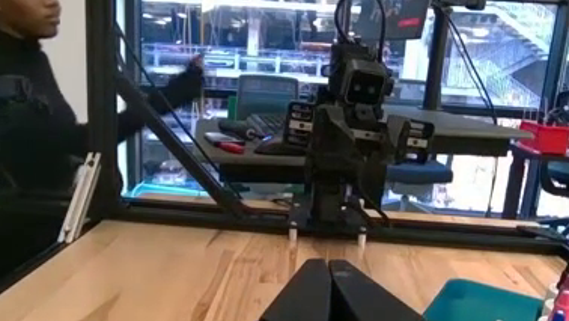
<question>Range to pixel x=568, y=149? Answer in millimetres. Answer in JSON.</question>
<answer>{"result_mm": 2318}</answer>
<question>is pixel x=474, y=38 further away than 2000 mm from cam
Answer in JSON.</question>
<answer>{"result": true}</answer>
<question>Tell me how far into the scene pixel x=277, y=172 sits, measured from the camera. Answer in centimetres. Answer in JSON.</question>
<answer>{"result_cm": 103.3}</answer>
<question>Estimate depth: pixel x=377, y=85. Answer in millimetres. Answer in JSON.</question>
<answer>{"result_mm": 603}</answer>
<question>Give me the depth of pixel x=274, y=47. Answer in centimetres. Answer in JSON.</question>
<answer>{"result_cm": 342.2}</answer>
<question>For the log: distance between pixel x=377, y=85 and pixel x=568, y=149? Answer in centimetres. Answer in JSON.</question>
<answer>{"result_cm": 211.5}</answer>
